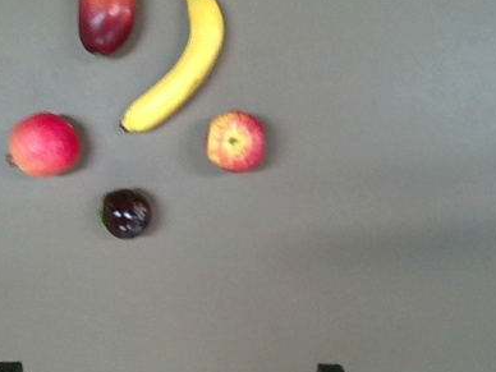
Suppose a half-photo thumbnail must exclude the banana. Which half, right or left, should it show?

Right

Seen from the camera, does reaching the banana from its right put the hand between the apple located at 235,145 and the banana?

Yes

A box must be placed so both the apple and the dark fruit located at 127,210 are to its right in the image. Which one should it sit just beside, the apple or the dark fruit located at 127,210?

The dark fruit

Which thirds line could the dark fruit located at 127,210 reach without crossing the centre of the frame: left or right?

Left

